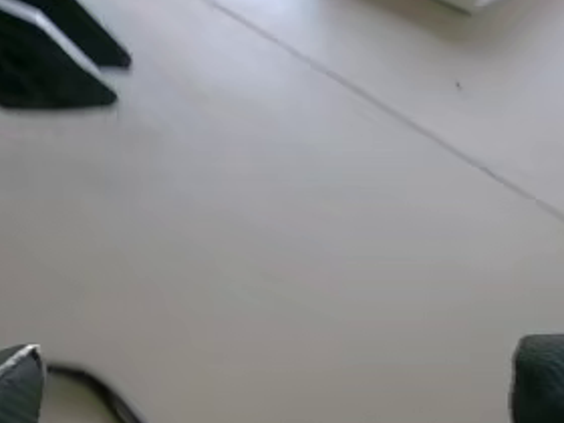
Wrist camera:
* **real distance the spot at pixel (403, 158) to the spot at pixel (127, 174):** 0.100 metres
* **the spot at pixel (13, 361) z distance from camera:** 0.088 metres
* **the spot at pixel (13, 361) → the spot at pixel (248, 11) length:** 0.296 metres
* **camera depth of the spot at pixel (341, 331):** 0.226 metres
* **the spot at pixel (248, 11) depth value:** 0.364 metres
